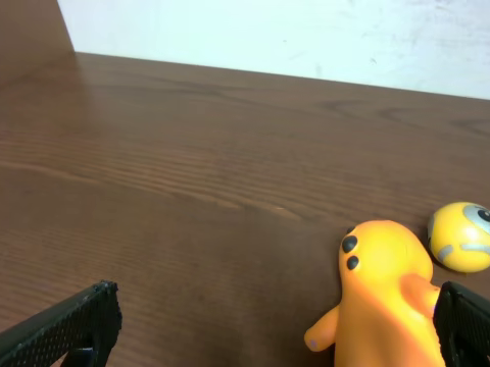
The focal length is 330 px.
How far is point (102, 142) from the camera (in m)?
0.422
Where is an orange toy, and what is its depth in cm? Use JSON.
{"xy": [378, 325], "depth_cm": 18.8}
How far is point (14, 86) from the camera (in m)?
0.541
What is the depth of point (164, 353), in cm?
22.6
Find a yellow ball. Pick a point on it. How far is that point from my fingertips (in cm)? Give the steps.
Where the fingertips would meet: pixel (269, 301), depth ≈ 9.5 cm
Yellow ball: pixel (464, 228), depth ≈ 25.4 cm
Forward = object depth - fingertip depth = 25.4 - 9.5 = 15.9 cm
Right of the fingertips ≈ 14.9 cm
Down from the fingertips ≈ 0.1 cm
Total distance = sqrt(forward^2 + right^2 + down^2) = sqrt(15.9^2 + 14.9^2 + 0.1^2) = 21.8 cm
